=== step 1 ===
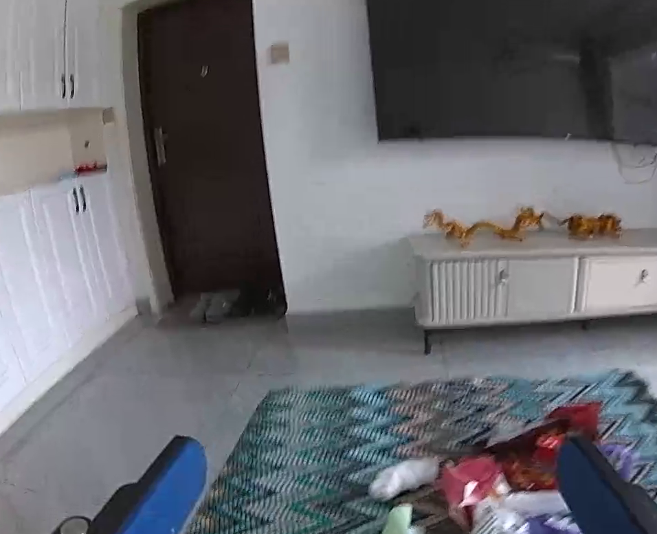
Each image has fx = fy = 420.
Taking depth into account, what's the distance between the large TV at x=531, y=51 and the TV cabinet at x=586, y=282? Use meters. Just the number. 1.0
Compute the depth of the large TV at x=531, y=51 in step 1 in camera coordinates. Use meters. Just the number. 1.4
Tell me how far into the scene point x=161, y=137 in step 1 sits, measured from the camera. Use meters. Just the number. 2.5
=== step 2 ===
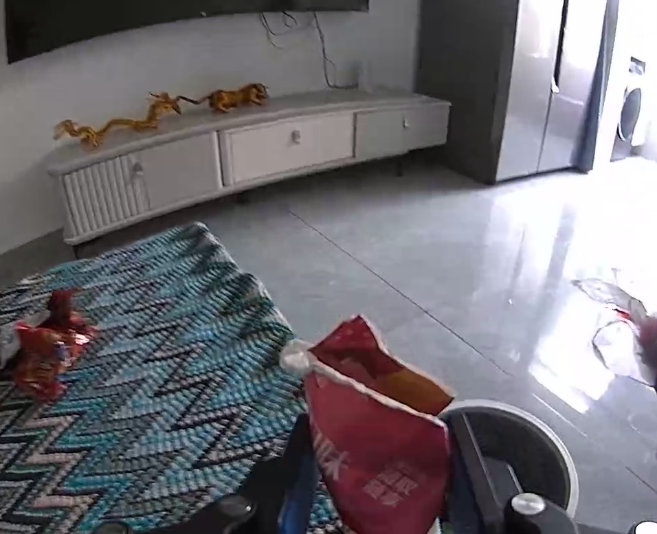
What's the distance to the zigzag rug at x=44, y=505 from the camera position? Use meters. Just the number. 0.2
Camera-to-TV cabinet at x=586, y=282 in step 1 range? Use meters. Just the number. 1.4
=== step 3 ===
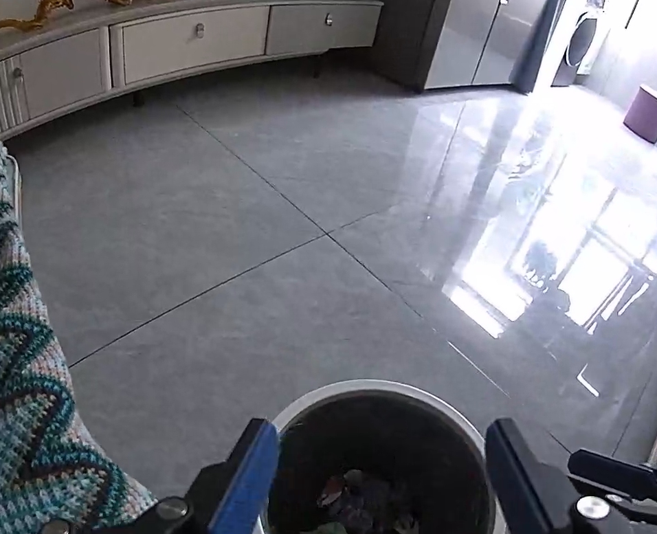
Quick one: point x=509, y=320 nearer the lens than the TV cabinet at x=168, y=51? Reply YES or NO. YES
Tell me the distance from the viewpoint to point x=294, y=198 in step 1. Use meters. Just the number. 1.8
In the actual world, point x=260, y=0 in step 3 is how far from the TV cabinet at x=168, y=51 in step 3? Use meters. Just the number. 0.4
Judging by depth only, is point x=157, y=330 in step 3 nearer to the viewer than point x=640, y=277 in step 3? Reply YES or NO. YES
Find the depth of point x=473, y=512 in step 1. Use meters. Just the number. 0.3
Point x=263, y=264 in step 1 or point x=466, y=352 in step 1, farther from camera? point x=263, y=264 in step 1
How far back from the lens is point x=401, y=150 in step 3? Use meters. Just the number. 1.4
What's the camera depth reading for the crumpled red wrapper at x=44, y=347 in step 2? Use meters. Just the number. 0.3
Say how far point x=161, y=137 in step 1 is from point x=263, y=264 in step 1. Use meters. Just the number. 1.1
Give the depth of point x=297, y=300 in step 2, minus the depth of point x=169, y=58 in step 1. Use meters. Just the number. -1.1
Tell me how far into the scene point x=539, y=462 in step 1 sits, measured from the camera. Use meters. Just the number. 0.4
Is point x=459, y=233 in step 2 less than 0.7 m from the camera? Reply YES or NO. NO
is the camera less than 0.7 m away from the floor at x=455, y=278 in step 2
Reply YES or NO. NO
